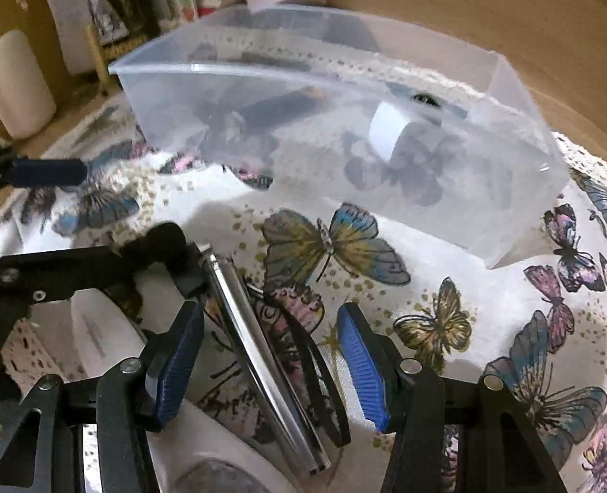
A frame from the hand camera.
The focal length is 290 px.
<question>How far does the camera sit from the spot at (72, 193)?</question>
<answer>0.171 meters</answer>
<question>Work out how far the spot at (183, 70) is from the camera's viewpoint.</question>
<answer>0.122 meters</answer>
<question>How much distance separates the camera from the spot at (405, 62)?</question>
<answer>0.233 meters</answer>
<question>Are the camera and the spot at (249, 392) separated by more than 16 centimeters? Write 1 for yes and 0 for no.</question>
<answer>0</answer>
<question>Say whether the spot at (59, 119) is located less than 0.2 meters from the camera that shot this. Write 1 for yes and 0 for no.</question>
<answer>0</answer>
